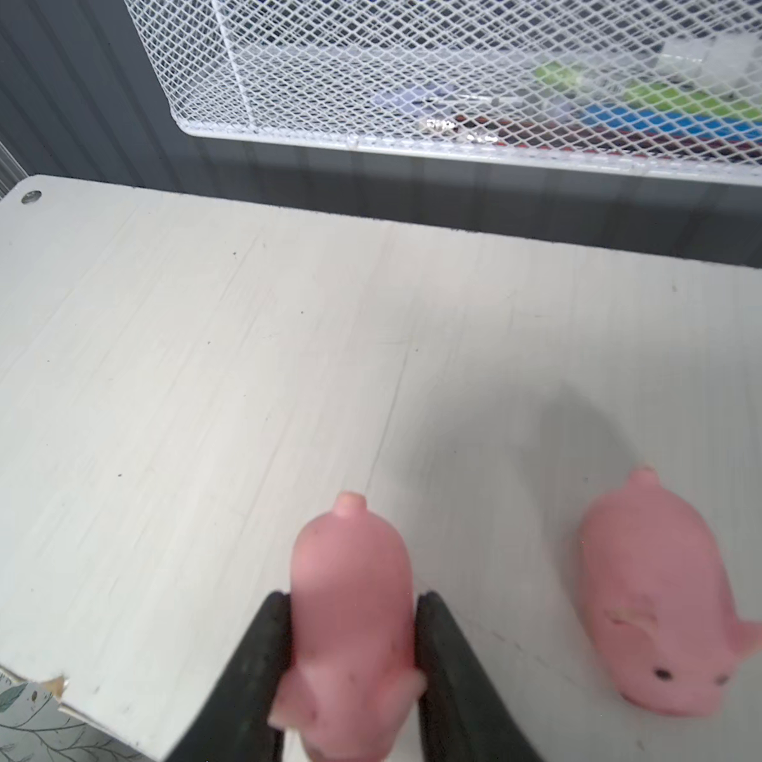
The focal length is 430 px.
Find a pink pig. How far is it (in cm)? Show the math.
Location: (671, 636)
Edge pixels: (595, 647), (721, 558)
Size in the image = √((721 - 595)² + (647 - 558)²) = 154 px
Real size ≈ 3.5 cm
Depth = focal length × real size / size in the image = 430 × 3.5 / 154 = 9.8 cm
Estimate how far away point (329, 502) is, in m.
0.14
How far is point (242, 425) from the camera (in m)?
0.16
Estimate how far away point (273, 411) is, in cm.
15.9
